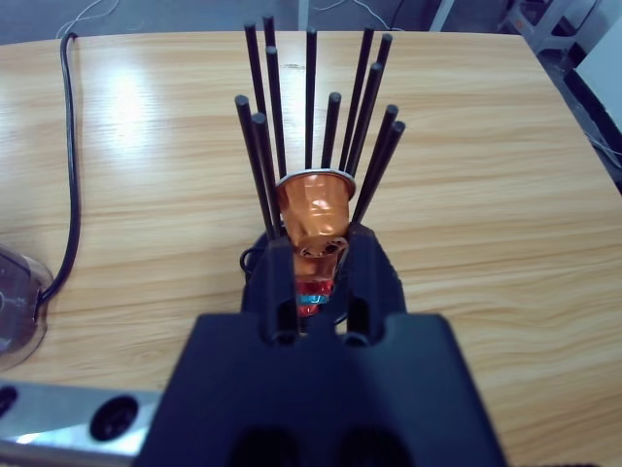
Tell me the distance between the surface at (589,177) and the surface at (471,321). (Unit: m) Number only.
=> 0.262
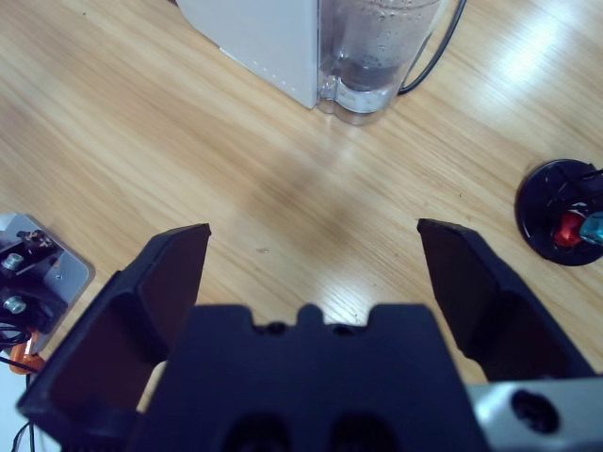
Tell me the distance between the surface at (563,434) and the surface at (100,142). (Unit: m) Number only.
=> 0.402
